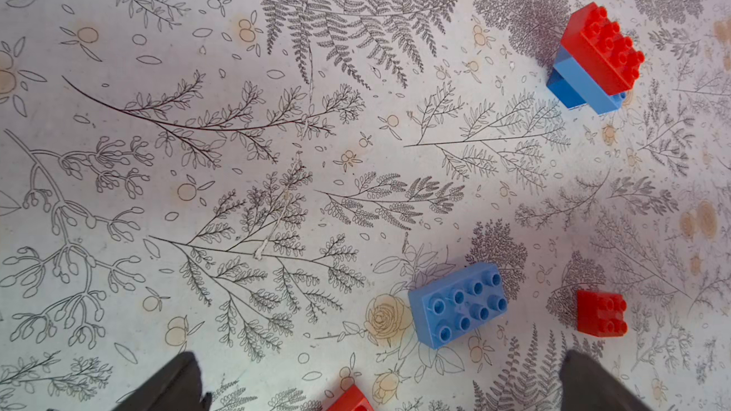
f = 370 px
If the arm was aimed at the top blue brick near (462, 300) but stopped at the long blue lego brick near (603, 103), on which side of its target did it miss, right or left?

Right

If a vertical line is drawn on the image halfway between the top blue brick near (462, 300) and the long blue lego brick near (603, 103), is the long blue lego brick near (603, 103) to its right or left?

Right

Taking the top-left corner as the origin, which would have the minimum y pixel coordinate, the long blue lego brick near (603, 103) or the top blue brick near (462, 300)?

The long blue lego brick

